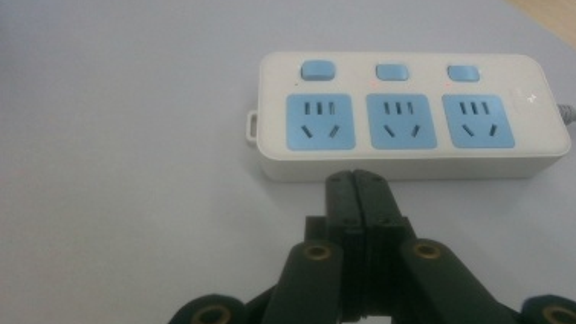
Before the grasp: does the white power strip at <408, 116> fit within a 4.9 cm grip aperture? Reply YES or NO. NO
